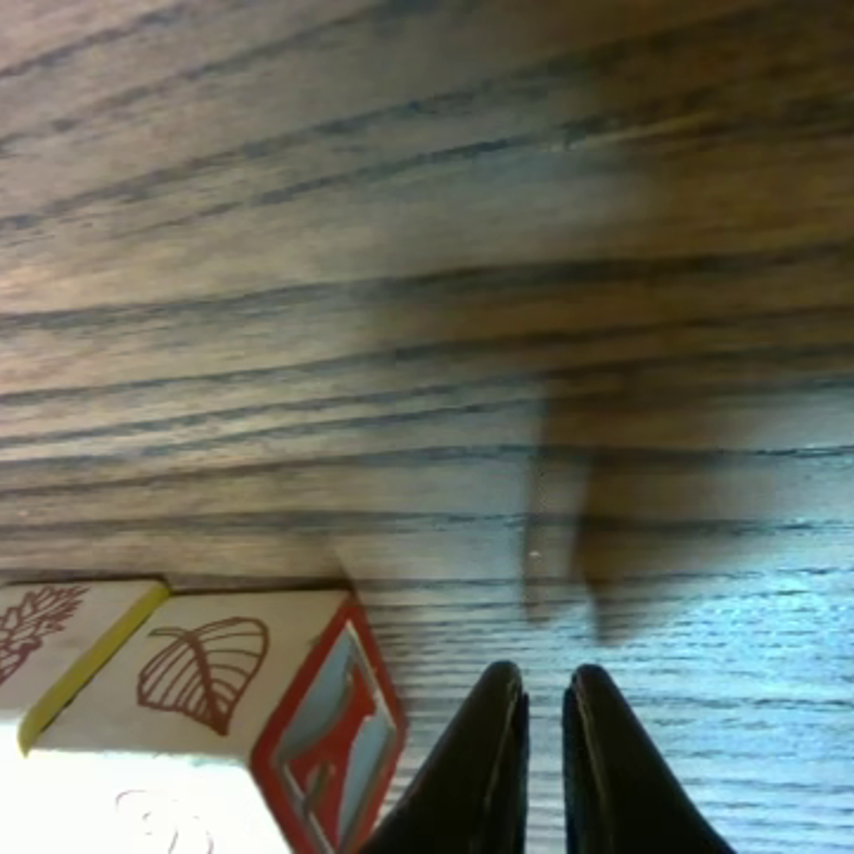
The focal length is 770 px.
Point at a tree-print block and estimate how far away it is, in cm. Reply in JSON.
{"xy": [233, 722], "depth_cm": 8.7}
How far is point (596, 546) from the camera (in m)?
0.10
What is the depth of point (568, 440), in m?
0.09
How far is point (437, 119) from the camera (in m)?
0.08
